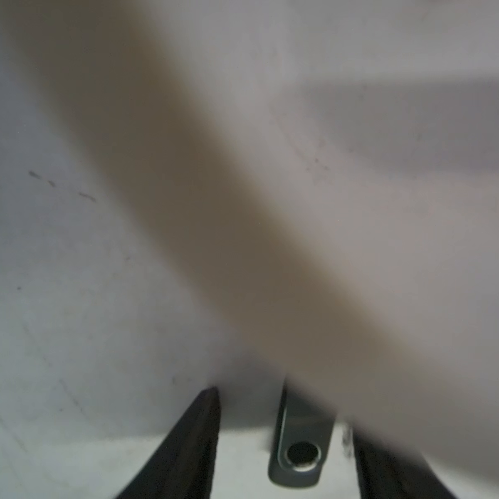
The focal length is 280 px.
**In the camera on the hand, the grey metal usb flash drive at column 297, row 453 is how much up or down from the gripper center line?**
1.4 cm down.

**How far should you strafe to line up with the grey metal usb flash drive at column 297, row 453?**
0.2 cm to the right.

